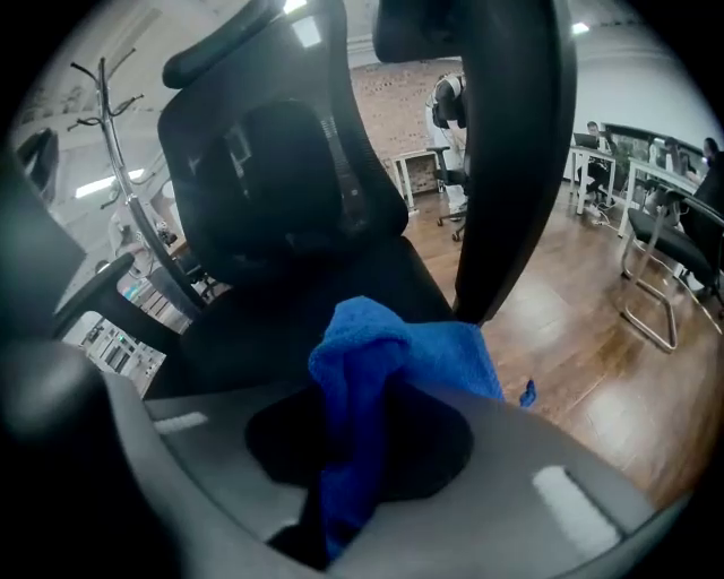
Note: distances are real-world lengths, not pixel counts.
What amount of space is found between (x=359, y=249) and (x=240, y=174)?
24.8 cm

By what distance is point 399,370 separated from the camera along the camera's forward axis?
86mm

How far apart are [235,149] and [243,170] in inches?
1.68

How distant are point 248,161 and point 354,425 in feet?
1.161

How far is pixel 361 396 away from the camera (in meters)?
0.079

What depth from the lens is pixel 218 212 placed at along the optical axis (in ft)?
0.802

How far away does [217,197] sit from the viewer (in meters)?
0.231

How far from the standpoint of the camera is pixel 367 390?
0.263 ft

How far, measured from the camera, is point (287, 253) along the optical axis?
321 millimetres

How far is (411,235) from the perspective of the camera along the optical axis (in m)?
1.533

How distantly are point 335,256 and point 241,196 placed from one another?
0.201 m

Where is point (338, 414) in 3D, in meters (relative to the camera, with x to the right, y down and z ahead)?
(-0.013, 0.067, 0.076)

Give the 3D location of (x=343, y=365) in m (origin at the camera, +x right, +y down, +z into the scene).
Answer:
(-0.011, 0.040, 0.081)

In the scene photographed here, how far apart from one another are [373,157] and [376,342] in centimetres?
26.4

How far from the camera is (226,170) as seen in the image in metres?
0.211

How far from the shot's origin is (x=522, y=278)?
2.509 ft

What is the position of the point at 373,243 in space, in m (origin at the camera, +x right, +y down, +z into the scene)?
(0.017, -0.079, 0.310)
